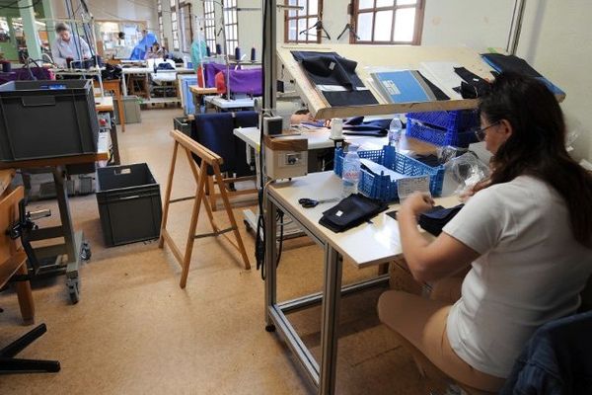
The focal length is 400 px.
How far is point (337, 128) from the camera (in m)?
2.385
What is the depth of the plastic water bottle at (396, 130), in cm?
239.6
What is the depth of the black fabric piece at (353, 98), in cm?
169.2
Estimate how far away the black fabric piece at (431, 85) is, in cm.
194.6
